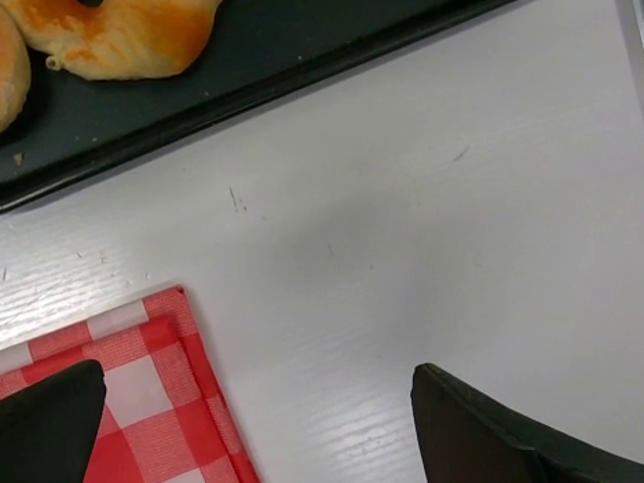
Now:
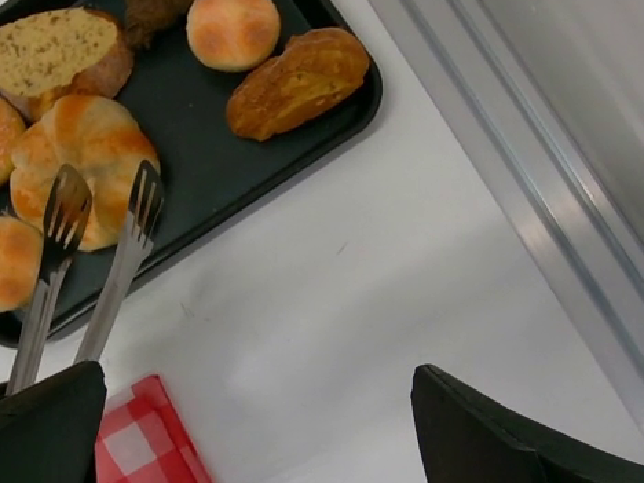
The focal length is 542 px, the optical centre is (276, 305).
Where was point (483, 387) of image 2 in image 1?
[582, 358]
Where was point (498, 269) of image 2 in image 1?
[628, 220]
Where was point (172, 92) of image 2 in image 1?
out of view
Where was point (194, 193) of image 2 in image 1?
[272, 23]
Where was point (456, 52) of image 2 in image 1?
out of view
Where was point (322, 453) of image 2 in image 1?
[389, 417]
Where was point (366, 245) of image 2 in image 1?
[490, 157]
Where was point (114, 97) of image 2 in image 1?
out of view
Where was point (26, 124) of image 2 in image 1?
out of view
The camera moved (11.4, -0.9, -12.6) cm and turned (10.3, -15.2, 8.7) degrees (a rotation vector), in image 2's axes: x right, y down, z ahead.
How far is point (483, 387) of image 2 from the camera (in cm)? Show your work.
Same point in image 1: (582, 358)
Lens distortion: small
Corrected for the turn = (582, 358) rotated by (-10.3, 15.2, -8.7) degrees = (841, 410)
Disparity in x = 841 - 483 = 358 px
Pixels from centre = 841 - 276 = 565 px
Depth = (focal length * move right - pixels from centre * move ahead) / disparity = (542 * 11.4 - 565 * (-12.6)) / 358 = (6178.8 - (-7119)) / 358 = 13297.8 / 358 = 37.1 cm
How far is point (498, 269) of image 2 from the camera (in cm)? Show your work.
Same point in image 1: (628, 220)
Lens distortion: small
Corrected for the turn = (628, 220) rotated by (-10.3, 15.2, -8.7) degrees = (853, 233)
Disparity in x = 853 - 498 = 355 px
Pixels from centre = 853 - 276 = 577 px
Depth = (focal length * move right - pixels from centre * move ahead) / disparity = (542 * 11.4 - 577 * (-12.6)) / 355 = (6178.8 - (-7270.2)) / 355 = 13449 / 355 = 37.9 cm
